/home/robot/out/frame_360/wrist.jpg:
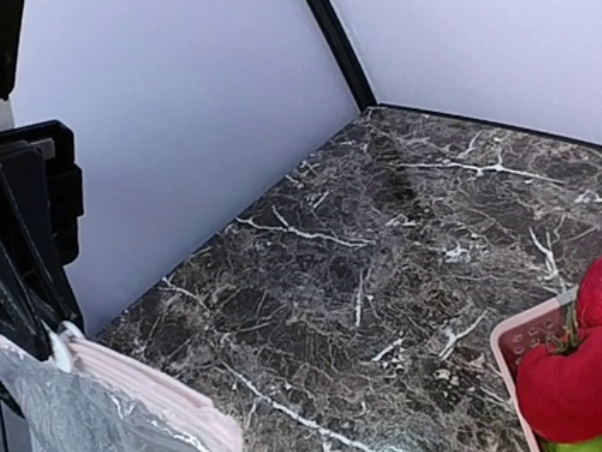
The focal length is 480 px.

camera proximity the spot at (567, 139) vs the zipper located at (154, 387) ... The zipper located at (154, 387)
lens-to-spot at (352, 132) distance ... 88cm
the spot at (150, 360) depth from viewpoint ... 63cm
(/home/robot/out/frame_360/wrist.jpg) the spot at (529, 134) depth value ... 64cm
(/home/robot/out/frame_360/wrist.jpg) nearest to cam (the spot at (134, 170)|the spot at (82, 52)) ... The spot at (82, 52)
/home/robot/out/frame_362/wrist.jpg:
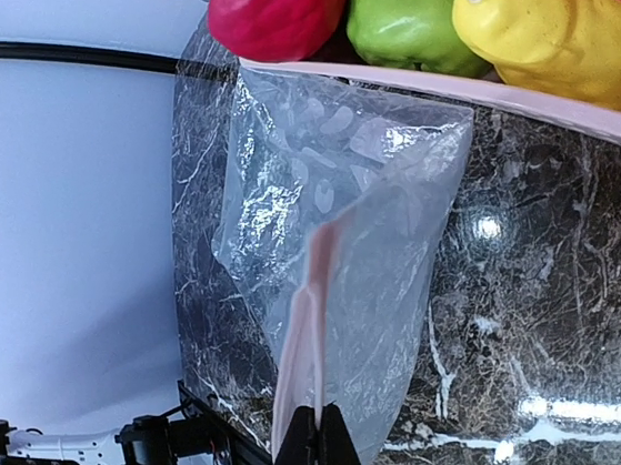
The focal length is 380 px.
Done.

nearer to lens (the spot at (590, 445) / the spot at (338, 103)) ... The spot at (590, 445)
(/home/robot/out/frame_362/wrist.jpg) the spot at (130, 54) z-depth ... 75cm
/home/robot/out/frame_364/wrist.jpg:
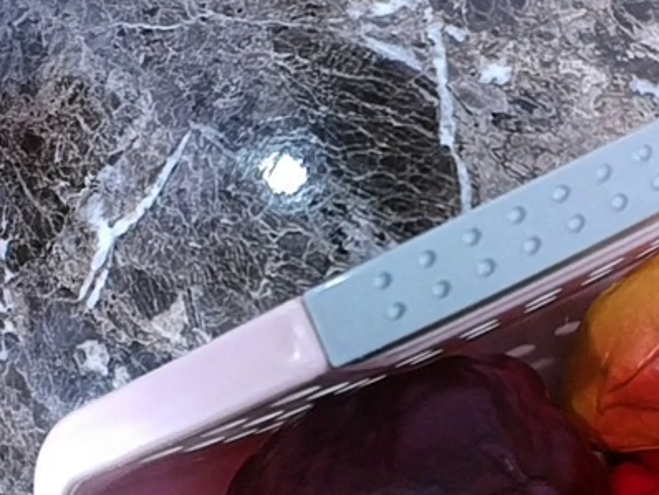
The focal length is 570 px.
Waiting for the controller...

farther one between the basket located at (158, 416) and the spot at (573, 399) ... The spot at (573, 399)
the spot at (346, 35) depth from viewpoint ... 17cm
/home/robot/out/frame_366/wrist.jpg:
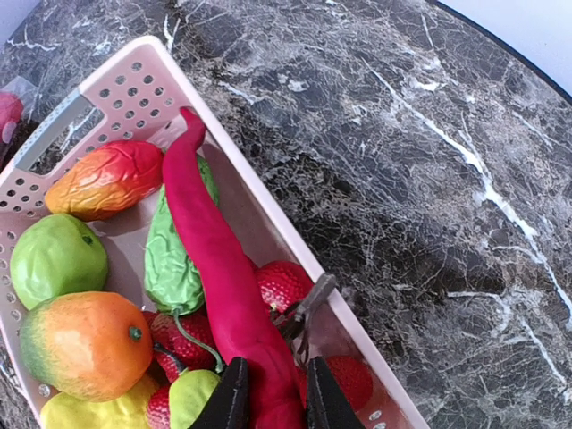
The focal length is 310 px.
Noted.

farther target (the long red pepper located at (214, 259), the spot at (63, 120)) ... The spot at (63, 120)
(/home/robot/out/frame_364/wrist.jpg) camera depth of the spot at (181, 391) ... 8cm
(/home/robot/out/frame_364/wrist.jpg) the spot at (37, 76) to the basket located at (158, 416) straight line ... 19cm
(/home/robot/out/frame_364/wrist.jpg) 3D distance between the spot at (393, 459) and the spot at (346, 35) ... 13cm
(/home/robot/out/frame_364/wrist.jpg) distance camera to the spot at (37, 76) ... 21cm
